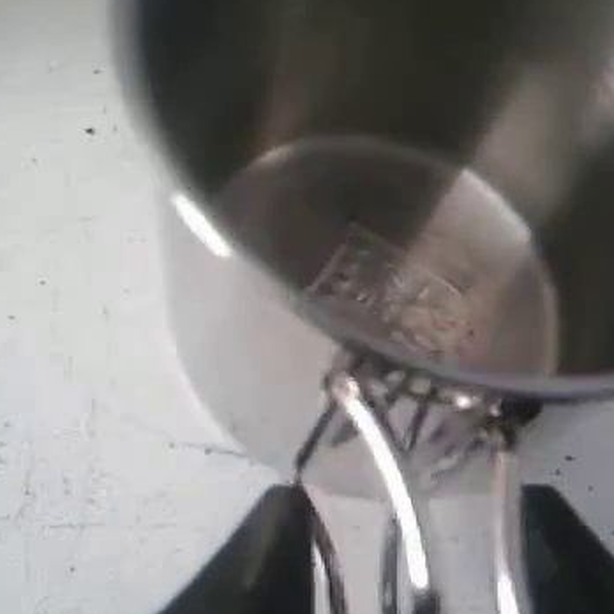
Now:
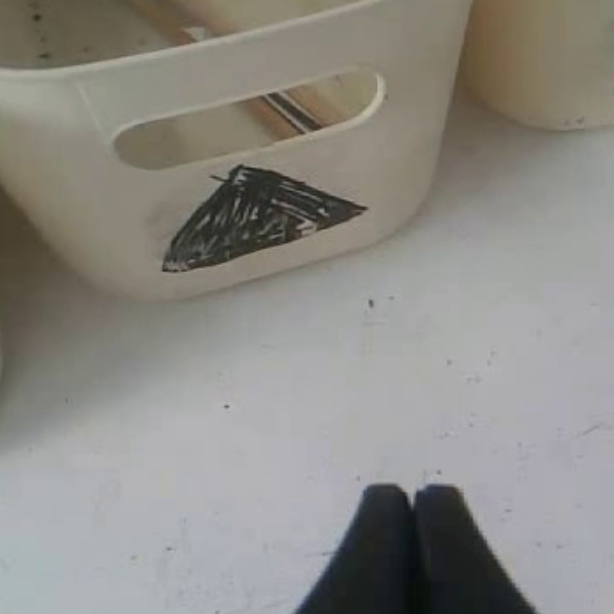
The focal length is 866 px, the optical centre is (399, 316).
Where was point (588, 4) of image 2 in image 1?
out of view
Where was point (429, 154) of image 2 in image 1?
out of view
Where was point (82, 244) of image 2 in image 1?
out of view
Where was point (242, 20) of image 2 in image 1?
out of view
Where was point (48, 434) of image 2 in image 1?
out of view
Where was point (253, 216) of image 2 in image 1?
out of view
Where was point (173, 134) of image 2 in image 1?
out of view
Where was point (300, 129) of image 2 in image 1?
out of view
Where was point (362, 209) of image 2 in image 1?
out of view
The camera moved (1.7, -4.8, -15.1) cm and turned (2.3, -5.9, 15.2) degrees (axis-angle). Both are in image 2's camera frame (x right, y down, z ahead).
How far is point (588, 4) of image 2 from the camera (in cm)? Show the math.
Match in image 1: out of view, so can't triangulate
Depth ≈ 30.4 cm
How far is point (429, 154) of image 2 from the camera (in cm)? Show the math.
Match in image 1: out of view, so can't triangulate
Depth ≈ 31.4 cm
